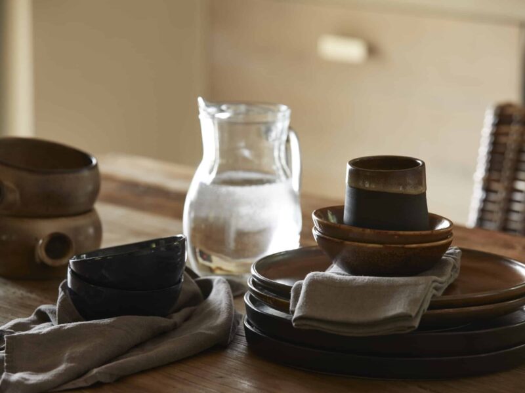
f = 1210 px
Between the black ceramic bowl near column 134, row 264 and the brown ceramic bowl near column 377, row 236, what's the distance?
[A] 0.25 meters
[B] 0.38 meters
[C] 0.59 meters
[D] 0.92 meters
[A] 0.25 meters

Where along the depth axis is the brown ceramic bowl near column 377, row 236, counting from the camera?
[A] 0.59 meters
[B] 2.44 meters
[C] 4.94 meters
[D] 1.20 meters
[D] 1.20 meters

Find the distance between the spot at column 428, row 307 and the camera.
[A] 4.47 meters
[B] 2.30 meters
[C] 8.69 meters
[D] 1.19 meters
[D] 1.19 meters

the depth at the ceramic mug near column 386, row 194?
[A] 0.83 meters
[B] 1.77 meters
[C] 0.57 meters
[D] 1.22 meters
[D] 1.22 meters

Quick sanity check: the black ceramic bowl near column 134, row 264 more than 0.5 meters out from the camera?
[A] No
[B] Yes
[B] Yes

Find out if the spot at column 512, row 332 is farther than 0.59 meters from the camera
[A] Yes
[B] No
[A] Yes

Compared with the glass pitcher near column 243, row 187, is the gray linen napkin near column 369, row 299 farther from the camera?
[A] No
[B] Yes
[A] No

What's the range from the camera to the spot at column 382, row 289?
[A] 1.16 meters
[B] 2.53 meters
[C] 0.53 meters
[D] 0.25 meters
[A] 1.16 meters

